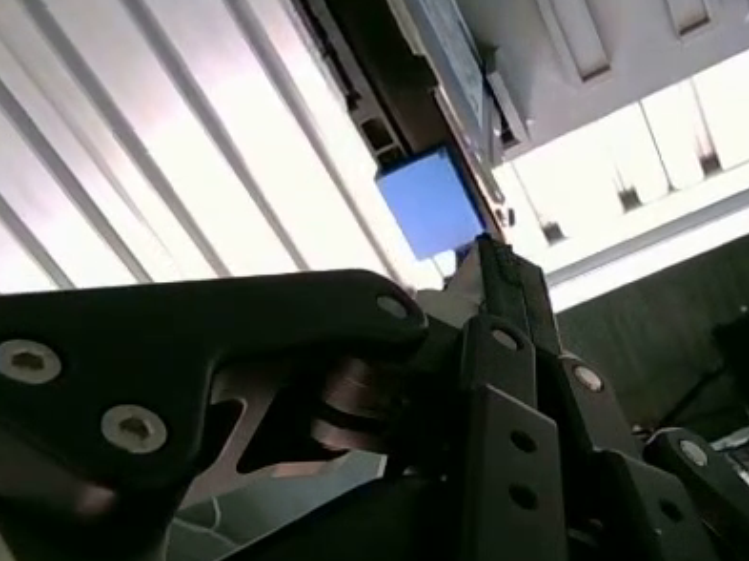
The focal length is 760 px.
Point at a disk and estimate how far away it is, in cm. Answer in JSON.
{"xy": [433, 201], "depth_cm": 19.7}
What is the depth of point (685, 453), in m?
0.115
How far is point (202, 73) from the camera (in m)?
0.336
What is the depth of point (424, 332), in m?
0.112
